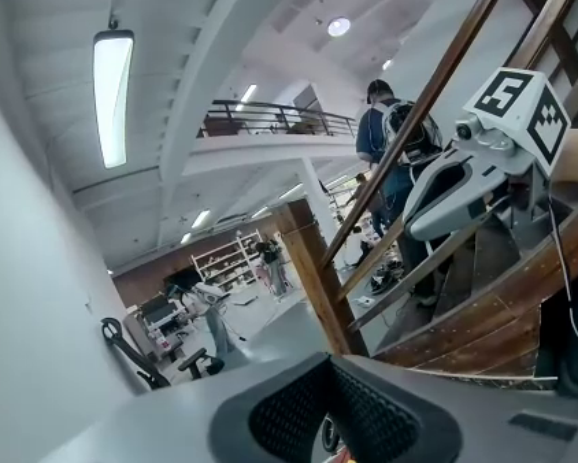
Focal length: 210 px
Prompt: Estimate how far from the lens pixel (207, 137) is. Roughly is fine.
Response: 9 feet.

Prompt: Which one is deeper in the image, pixel (514, 228) or pixel (270, 170)?
Response: Pixel (270, 170).

Prompt: please estimate depth for pixel (337, 289)
Roughly is fine.
Response: 4 feet.

